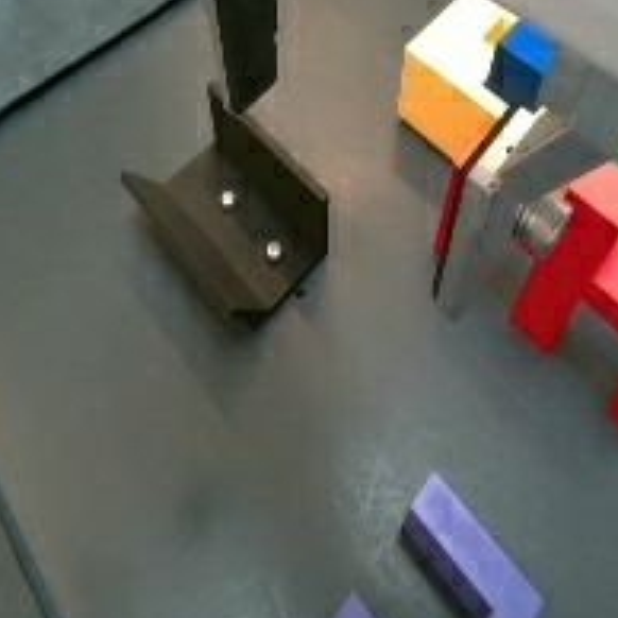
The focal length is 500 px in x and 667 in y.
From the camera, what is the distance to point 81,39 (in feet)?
1.422

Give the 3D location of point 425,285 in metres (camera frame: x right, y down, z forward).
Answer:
(0.082, -0.013, 0.349)

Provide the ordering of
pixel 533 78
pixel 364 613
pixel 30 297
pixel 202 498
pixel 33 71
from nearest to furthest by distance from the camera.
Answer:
1. pixel 364 613
2. pixel 202 498
3. pixel 533 78
4. pixel 30 297
5. pixel 33 71

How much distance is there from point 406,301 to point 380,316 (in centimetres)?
2.1

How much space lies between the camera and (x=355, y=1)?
1.573ft

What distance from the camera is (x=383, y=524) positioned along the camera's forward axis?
28.5 centimetres

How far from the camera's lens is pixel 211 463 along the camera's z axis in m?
0.299

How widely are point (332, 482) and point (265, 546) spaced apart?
46 millimetres

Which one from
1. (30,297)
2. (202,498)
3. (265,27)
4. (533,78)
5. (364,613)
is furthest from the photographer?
(30,297)

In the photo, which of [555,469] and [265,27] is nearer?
[265,27]

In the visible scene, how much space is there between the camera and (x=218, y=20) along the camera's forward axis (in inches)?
5.84

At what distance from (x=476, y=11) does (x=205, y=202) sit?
243mm

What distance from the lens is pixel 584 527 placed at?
28.3 cm

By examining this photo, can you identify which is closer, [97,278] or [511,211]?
[511,211]

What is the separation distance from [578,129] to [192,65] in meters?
0.412

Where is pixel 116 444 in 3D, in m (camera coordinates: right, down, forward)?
(-0.117, 0.061, 0.305)

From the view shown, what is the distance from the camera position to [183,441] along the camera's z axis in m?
0.305

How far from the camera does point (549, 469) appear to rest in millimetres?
296

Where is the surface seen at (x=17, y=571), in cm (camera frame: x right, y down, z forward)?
(-15.5, 10.5, 26.9)

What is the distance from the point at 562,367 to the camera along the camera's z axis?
1.058 feet

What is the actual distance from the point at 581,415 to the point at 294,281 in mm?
194

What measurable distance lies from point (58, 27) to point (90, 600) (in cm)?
35.3

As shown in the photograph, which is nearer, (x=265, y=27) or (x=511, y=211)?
(x=511, y=211)
